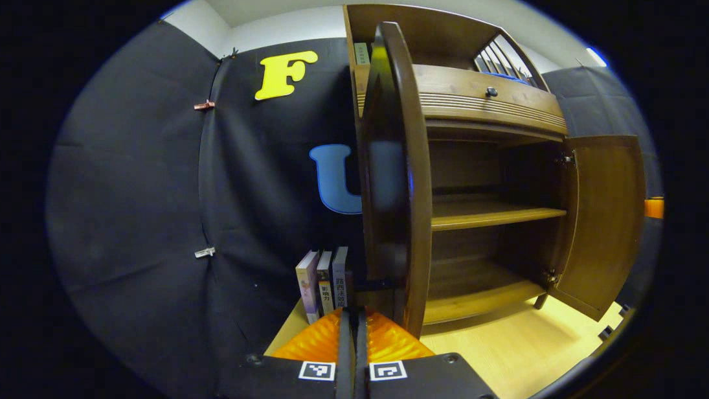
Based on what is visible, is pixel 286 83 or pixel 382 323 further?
pixel 286 83

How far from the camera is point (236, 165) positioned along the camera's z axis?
0.75m

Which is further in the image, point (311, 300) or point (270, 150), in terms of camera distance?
point (270, 150)

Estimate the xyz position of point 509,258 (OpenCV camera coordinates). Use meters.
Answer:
(0.612, 0.252, 0.617)

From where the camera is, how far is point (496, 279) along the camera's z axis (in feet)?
1.74

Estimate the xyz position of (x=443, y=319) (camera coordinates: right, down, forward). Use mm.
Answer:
(229, 339, 406)

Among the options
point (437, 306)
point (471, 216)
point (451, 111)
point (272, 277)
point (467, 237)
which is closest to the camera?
point (451, 111)

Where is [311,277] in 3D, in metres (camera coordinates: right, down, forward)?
(-0.121, 0.244, 0.527)

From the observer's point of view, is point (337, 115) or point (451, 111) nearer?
point (451, 111)

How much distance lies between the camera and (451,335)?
407mm

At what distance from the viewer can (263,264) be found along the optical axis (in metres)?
0.81

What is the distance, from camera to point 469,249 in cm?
70.5

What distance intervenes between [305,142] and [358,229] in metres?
0.44

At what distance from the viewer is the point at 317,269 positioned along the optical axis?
52.0cm

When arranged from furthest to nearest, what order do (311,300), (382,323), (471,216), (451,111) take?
(311,300), (471,216), (451,111), (382,323)

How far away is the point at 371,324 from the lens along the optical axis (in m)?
0.10

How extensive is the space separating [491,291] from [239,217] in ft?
3.23

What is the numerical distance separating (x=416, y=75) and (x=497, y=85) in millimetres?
201

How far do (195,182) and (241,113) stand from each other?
0.39 meters

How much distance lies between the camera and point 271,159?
77.0cm

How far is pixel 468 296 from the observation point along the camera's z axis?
47.9cm

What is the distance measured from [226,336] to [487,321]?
1063mm

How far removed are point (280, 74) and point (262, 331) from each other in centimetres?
146.7
